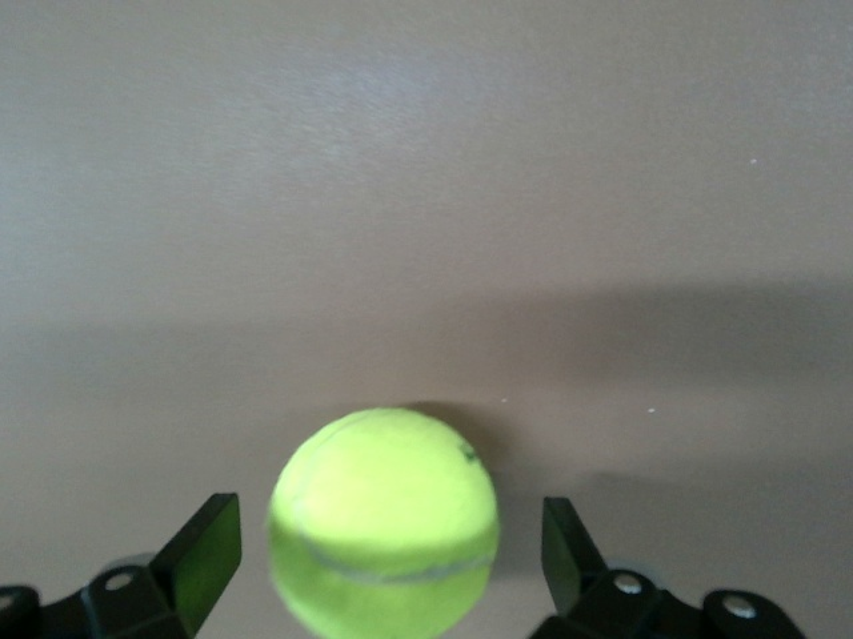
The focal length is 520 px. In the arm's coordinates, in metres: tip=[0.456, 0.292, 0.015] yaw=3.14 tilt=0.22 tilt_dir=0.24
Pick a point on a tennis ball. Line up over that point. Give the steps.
Tennis ball: pixel (384, 523)
Spot straight below the gripper: (395, 509)
Gap right in the image ≈ 0.006 m (measured parallel to the ground, though from here the point appears left of the landing spot)
Gap up in the image ≈ 0.013 m (measured parallel to the ground, though from here the point appears below the landing spot)
Image right, in the arm's axes = (cos(yaw), sin(yaw)) = (cos(3.14), sin(3.14)) = (-1.000, 0.002)
Image up, in the arm's axes = (-sin(yaw), cos(yaw)) = (-0.002, -1.000)
Move = gap right × image right + gap up × image up = 0.006 × (-1.000, 0.002) + 0.013 × (-0.002, -1.000) = (-0.006, -0.013) m
Goal = tip + move = (0.456, 0.292) + (-0.006, -0.013) = (0.450, 0.279) m
Length of the move = √((-0.006)² + (-0.013)²) = 0.014 m
Lined up before the move (within 0.02 m)? 0.014 < 0.02, so yes
